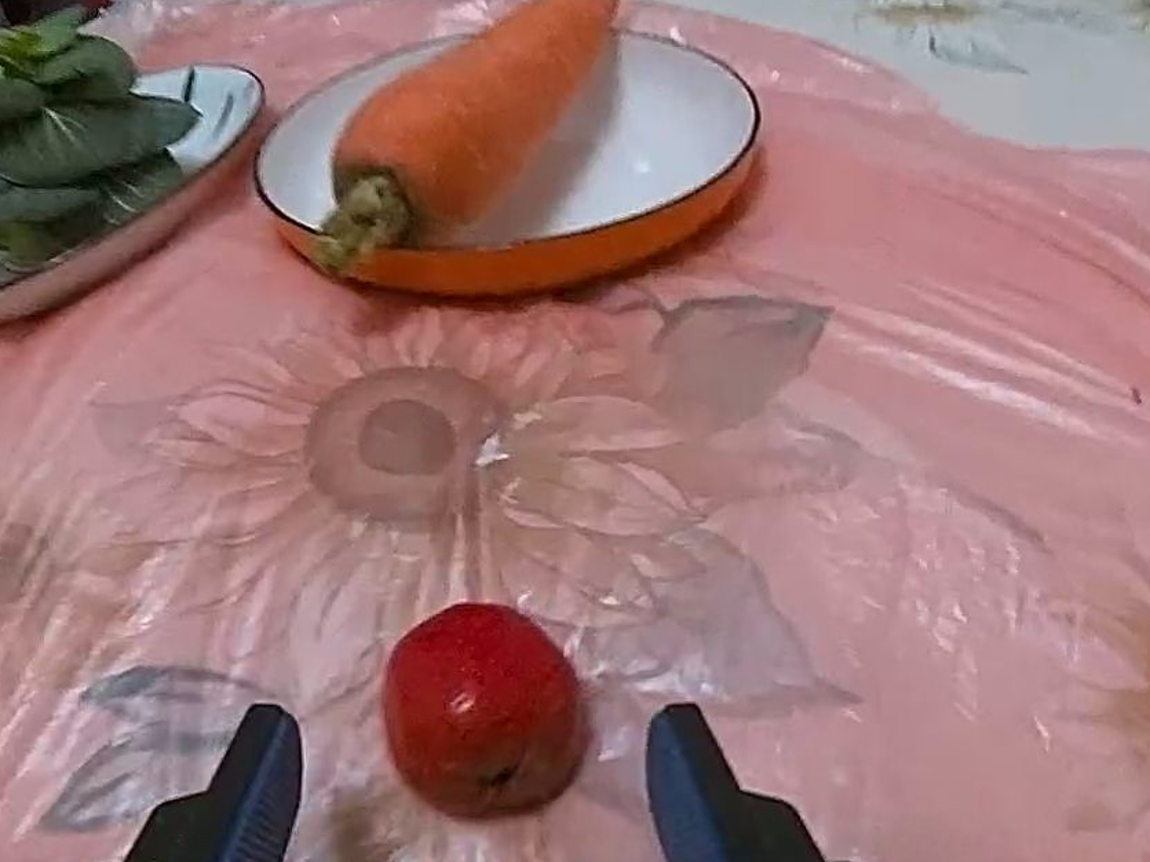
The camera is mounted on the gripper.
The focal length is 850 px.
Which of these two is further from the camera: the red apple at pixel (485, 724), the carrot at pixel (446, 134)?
carrot
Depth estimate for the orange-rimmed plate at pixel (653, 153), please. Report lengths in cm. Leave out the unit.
25.4
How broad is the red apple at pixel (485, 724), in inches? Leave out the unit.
1.3
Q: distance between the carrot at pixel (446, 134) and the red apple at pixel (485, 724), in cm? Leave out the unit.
16.3
